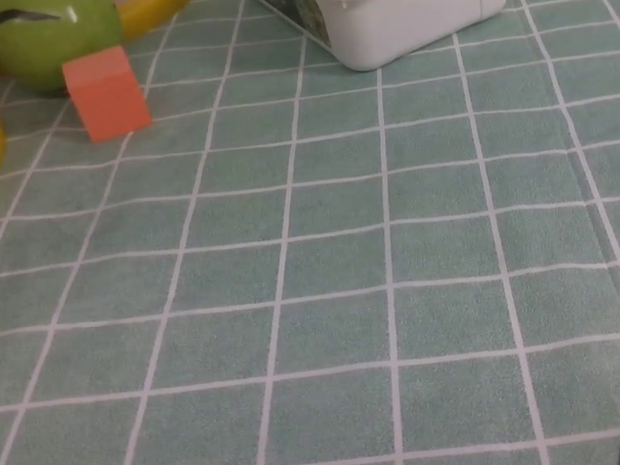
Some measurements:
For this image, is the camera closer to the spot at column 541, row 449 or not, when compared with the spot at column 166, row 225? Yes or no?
Yes.
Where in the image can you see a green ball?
column 49, row 23
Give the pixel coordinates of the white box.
column 383, row 6
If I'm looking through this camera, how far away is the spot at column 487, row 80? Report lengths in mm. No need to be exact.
Roughly 413 millimeters.
